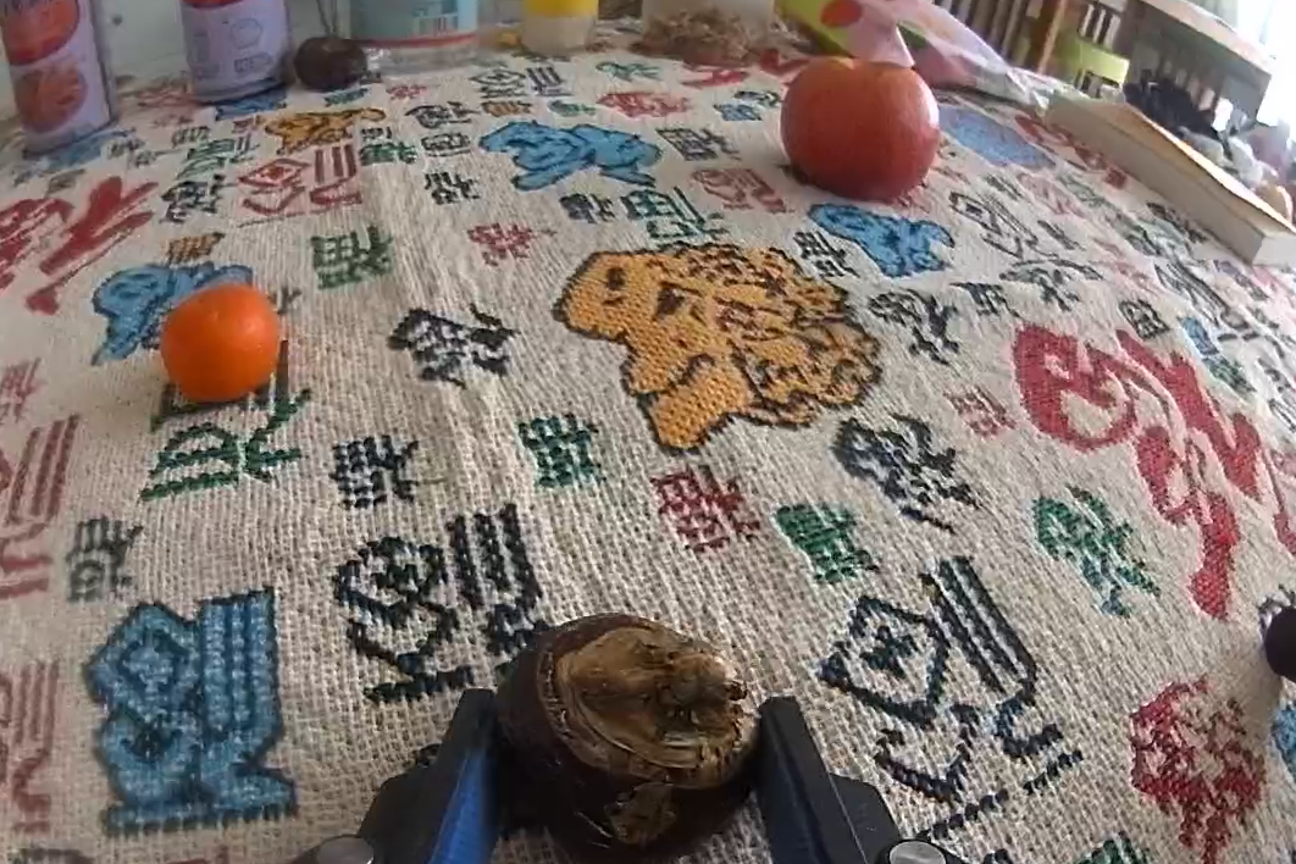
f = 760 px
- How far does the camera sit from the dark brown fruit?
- about 10.2 centimeters
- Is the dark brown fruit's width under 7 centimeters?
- yes
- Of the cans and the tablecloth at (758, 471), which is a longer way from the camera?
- the cans
